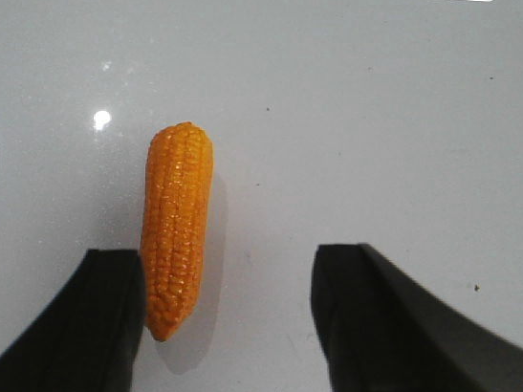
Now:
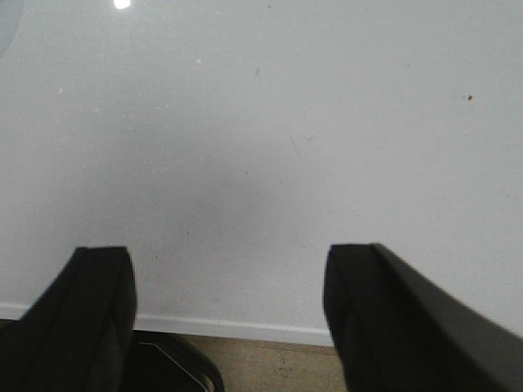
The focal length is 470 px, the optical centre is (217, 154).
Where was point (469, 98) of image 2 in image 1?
[476, 287]
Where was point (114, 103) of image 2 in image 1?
hidden
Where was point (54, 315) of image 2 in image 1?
on the gripper
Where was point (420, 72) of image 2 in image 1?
[420, 258]
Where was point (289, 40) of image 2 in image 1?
[280, 221]
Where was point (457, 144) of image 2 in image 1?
hidden
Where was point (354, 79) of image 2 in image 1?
hidden
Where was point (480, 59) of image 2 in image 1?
[480, 244]
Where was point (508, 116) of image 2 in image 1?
[518, 308]
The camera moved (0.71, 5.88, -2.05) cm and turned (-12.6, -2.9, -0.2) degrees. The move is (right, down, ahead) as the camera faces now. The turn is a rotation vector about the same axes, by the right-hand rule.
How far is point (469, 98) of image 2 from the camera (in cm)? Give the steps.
Same point in image 1: (476, 287)
Lens distortion: small
Without the rotation = (476, 287) rotated by (12.6, 2.9, 0.2) degrees = (497, 183)
Disparity in y = 183 - 98 = 85 px
Pixels from centre = 183 - 154 = 29 px
Depth = (focal length × move down - pixels from centre × move ahead) / disparity = (470 × 5.88 - 29 × (-2.05)) / 85 = (2763.6 - (-59.45)) / 85 = 2823.05 / 85 = 33.2 cm
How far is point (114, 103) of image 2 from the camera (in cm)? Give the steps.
Same point in image 1: hidden, so can't triangulate
Depth ≈ 34.1 cm
